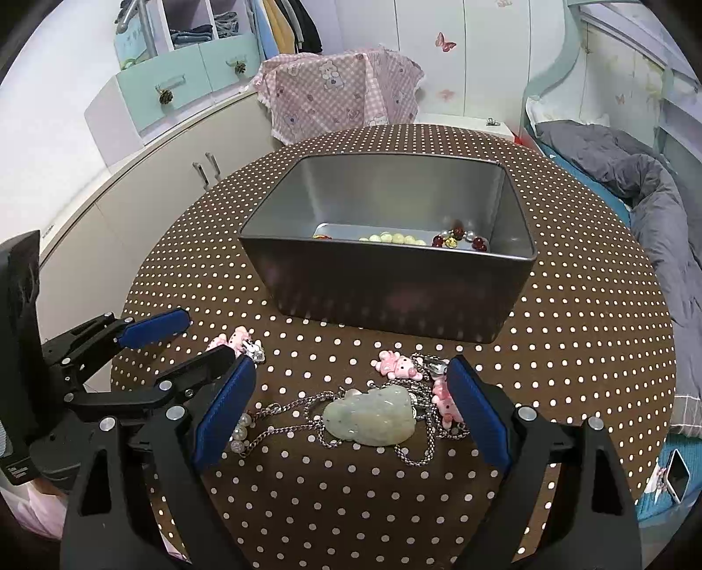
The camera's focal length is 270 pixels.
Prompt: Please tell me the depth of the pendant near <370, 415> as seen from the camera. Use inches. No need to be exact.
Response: 4 in.

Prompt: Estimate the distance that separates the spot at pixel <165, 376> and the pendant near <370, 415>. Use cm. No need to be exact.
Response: Close to 10 cm.

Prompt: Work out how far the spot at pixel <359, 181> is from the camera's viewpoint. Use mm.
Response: Maybe 186 mm.

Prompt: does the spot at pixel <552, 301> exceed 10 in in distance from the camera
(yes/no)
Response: no

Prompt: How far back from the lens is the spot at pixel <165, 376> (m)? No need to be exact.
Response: Looks like 0.10 m.

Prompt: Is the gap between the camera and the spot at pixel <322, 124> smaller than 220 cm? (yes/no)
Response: yes

